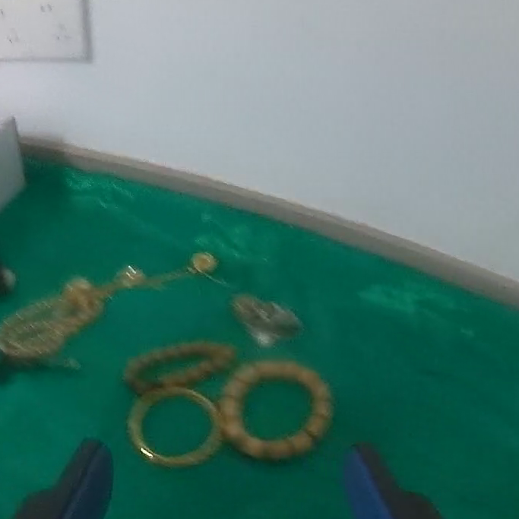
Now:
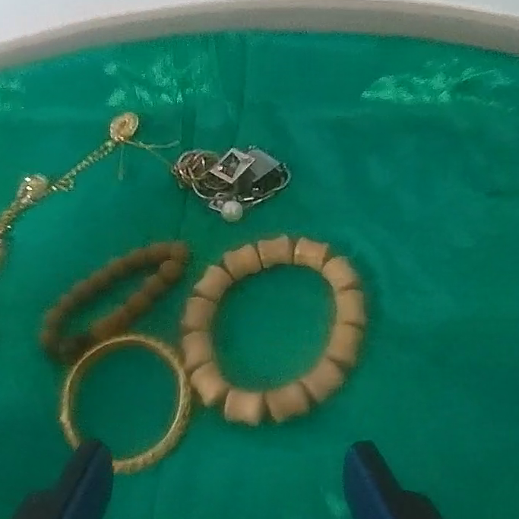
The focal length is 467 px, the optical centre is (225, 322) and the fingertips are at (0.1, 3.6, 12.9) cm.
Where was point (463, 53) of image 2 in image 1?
[429, 281]
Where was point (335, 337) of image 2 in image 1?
[311, 422]
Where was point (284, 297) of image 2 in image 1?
[286, 395]
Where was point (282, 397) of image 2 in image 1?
[276, 446]
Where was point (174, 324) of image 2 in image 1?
[217, 392]
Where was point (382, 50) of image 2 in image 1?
[380, 267]
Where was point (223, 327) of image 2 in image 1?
[248, 401]
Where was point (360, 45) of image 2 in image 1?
[368, 260]
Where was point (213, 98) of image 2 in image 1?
[268, 266]
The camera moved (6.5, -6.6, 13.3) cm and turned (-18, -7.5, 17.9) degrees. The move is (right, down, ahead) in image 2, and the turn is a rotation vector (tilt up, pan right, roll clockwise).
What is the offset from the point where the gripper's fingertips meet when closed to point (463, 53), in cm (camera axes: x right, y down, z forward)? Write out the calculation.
Same point in image 1: (429, 281)
Lens distortion: too large to triangulate
Depth by eye ≈ 22.6 cm
Right of the camera ≈ 14.7 cm
Down from the camera ≈ -16.6 cm
Offset = (right, down, depth) − fingertips = (14.7, -16.6, 22.6) − (0.1, 3.6, 12.9) = (14.6, -20.2, 9.7) cm
Would the fingertips close on that exact spot? no
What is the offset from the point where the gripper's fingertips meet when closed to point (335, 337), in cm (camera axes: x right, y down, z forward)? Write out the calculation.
Same point in image 1: (311, 422)
Lens distortion: small
With the camera's turn undone = (311, 422) rotated by (18, 7.5, -17.9) degrees = (379, 235)
Disparity in y = 235 − 337 = -102 px
Pixels from centre = 235 − 322 = -87 px
Depth = (focal length × move down − pixels from centre × move ahead) ÷ disparity = (467 × (-6.6) − (-87) × 13.3) ÷ (-102) = (-3082.2 − (-1157.1)) ÷ (-102) = -1925.1 ÷ (-102) = 18.9 cm
Right of the camera = (x − centre x) × depth ÷ focal length = (335 − 225) × 18.9 ÷ 467 = 4.5 cm
Down from the camera = (y − centre y) × depth ÷ focal length = (337 − 322) × 18.9 ÷ 467 = 0.6 cm
Offset = (right, down, depth) − fingertips = (4.5, 0.6, 18.9) − (0.1, 3.6, 12.9) = (4.4, -3.0, 6.0) cm
Would the fingertips close on that exact spot? no
